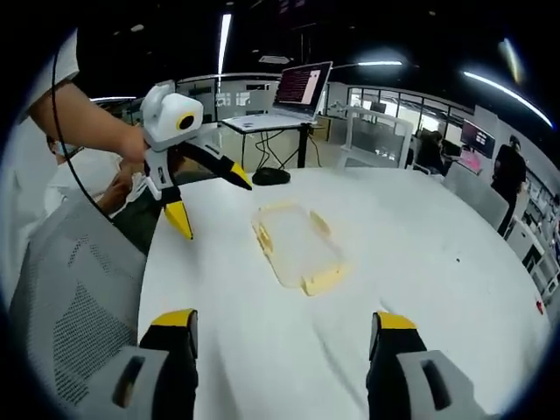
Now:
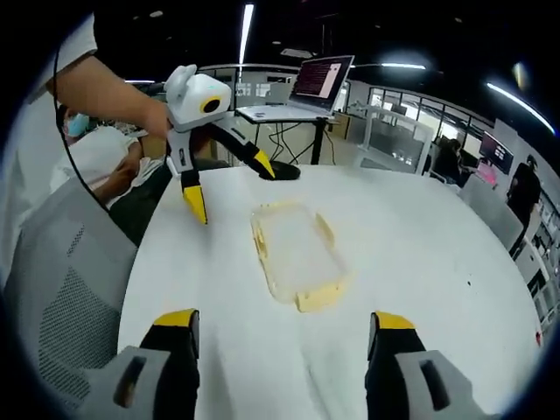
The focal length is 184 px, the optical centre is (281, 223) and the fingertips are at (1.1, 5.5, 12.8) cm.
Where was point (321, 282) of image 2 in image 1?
[323, 269]
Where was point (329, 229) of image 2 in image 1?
[325, 224]
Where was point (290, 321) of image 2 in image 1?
[298, 304]
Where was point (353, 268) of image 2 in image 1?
[350, 255]
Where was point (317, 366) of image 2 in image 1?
[330, 341]
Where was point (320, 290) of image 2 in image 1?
[323, 275]
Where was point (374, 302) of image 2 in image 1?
[372, 283]
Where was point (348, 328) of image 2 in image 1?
[353, 306]
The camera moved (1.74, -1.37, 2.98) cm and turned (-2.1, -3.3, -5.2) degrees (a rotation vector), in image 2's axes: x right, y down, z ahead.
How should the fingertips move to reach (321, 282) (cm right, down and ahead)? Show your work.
Match in image 1: (323, 269)
Lens distortion: too large to triangulate
Estimated depth ≈ 22.9 cm
Right of the camera ≈ 5.3 cm
Down from the camera ≈ 7.8 cm
Offset = (right, down, depth) - fingertips = (5.3, 7.8, 22.9) - (1.1, 5.5, 12.8) = (4.2, 2.3, 10.1) cm
Between the fingers? no
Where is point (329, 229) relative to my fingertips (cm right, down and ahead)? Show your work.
Match in image 1: (325, 224)
Lens distortion: small
Without the rotation = (325, 224) rotated by (2.1, 3.3, 5.2) degrees = (336, 222)
Parallax in x = 336 - 329 = 7 px, too small to triangulate
Estimated depth ≈ 26.5 cm
Right of the camera ≈ 7.1 cm
Down from the camera ≈ 0.9 cm
Offset = (right, down, depth) - fingertips = (7.1, 0.9, 26.5) - (1.1, 5.5, 12.8) = (6.0, -4.6, 13.7) cm
Between the fingers? no
